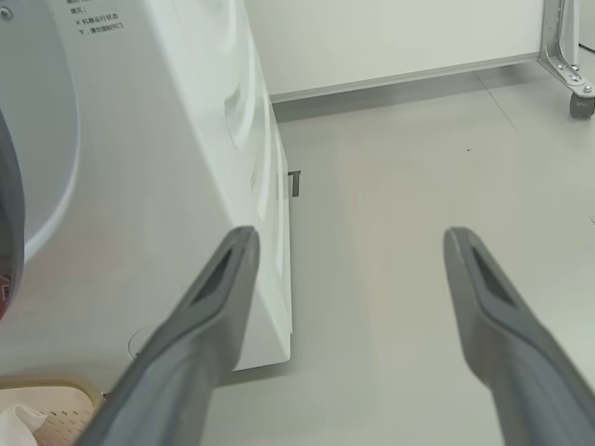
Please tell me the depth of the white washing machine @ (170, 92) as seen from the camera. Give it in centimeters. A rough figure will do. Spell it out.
Thirty-five centimetres
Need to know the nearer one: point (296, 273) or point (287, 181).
Point (296, 273)
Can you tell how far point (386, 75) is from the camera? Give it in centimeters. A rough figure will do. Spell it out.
Ninety-nine centimetres
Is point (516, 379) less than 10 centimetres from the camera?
Yes
